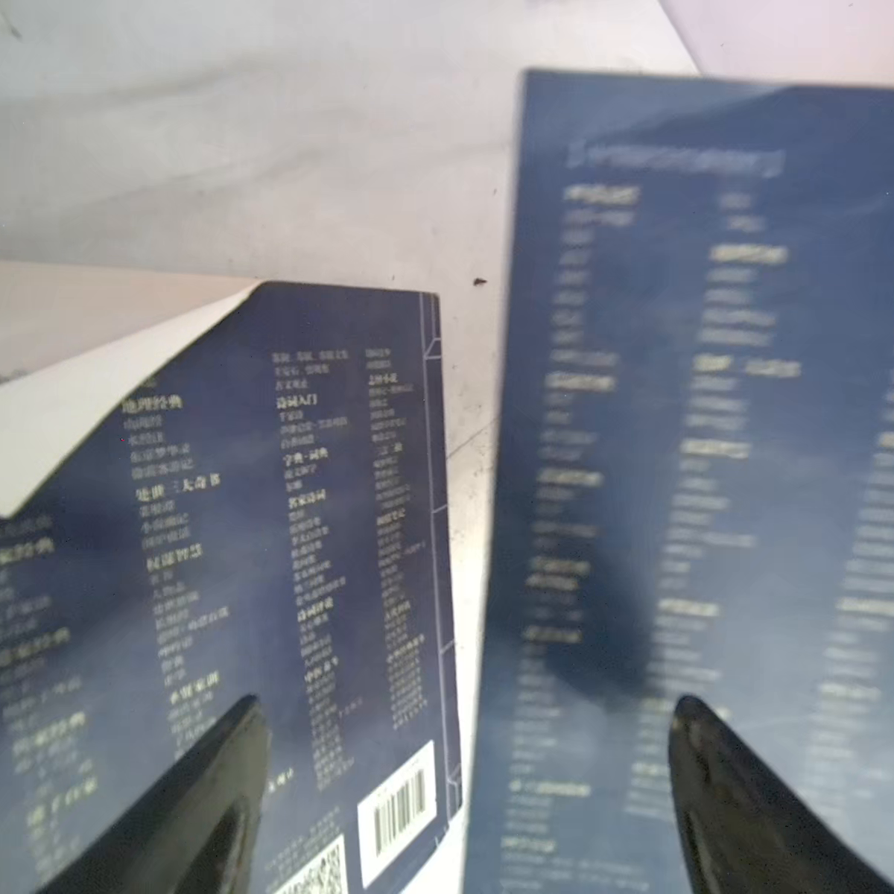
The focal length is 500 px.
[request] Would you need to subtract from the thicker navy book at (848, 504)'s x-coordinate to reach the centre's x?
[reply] yes
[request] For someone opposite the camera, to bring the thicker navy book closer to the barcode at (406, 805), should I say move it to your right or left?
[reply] right
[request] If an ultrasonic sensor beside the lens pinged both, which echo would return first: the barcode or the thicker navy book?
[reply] the thicker navy book
